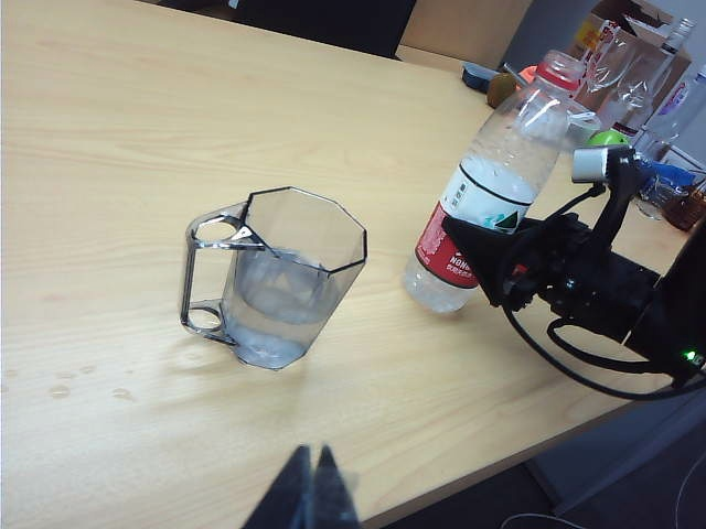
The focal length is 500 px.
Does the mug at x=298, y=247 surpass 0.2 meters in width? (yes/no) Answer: No.
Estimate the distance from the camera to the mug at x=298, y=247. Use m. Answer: 0.344
